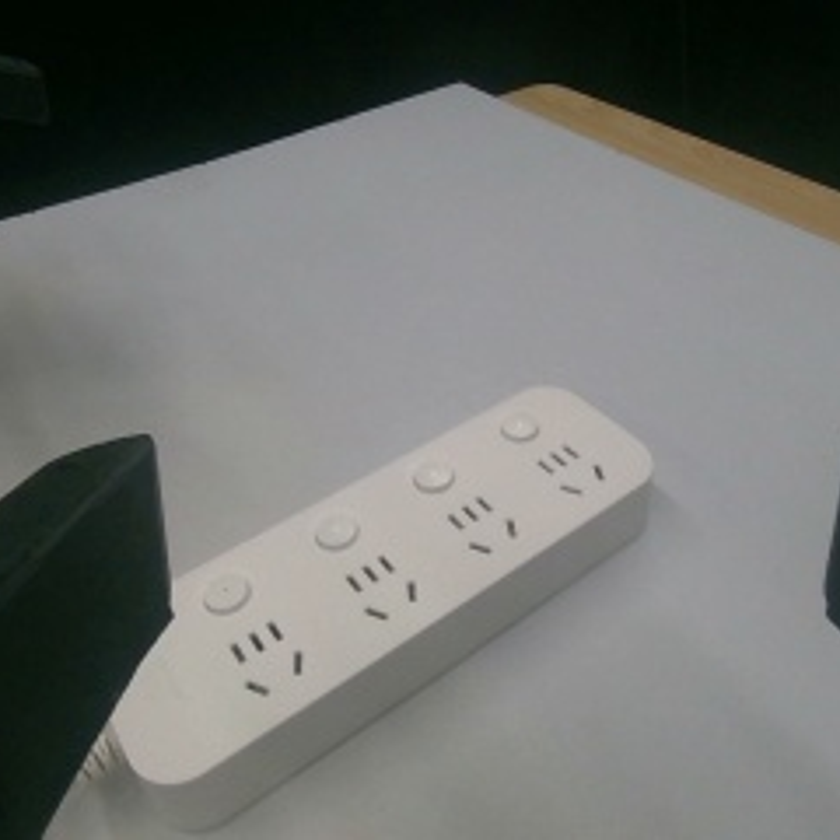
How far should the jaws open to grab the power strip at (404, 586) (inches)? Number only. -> 2.9
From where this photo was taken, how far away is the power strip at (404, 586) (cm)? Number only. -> 25.1
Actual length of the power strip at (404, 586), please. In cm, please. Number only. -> 20.5
